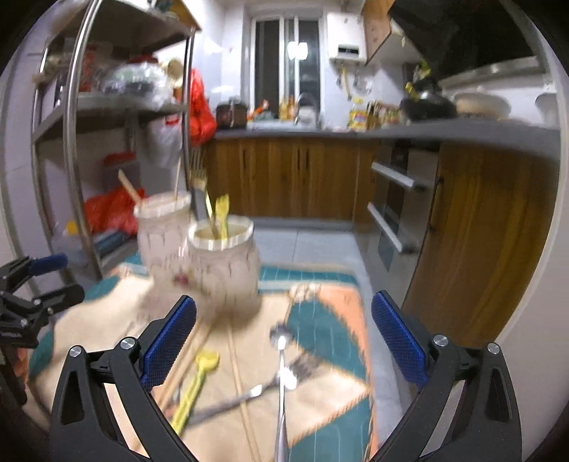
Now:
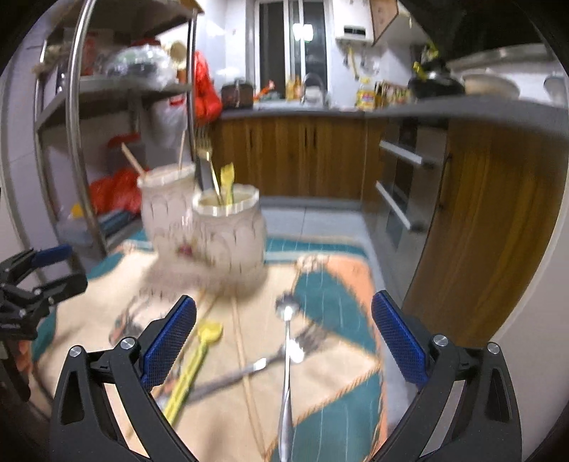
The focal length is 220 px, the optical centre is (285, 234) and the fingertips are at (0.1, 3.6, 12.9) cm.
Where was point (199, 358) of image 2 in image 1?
[198, 385]
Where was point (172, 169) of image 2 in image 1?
[168, 199]
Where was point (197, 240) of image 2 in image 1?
[194, 271]
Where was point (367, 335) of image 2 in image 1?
[357, 361]
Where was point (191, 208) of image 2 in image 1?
[187, 240]
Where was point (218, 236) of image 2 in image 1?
[213, 268]
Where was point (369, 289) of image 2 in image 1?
[360, 317]
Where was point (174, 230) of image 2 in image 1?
[170, 260]
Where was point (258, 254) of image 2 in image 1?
[252, 285]
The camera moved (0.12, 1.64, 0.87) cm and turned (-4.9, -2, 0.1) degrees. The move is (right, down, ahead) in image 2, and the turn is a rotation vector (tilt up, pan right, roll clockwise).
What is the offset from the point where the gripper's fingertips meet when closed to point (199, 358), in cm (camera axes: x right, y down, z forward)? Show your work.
Same point in image 1: (198, 385)
Lens distortion: too large to triangulate
Depth by eye ≈ 16.2 cm
Right of the camera ≈ -7.6 cm
Down from the camera ≈ 11.0 cm
From the fingertips = (right, down, depth) - fingertips = (-7.6, 11.0, 16.2) - (0.1, 3.6, 12.9) = (-7.7, 7.4, 3.3) cm
Between the fingers? no
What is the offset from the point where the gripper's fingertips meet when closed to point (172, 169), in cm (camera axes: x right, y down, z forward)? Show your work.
Same point in image 1: (168, 199)
Lens distortion: too large to triangulate
Depth by eye ≈ 27.7 cm
Right of the camera ≈ -16.3 cm
Down from the camera ≈ -9.4 cm
From the fingertips = (right, down, depth) - fingertips = (-16.3, -9.4, 27.7) - (0.1, 3.6, 12.9) = (-16.4, -13.0, 14.8) cm
Between the fingers? no
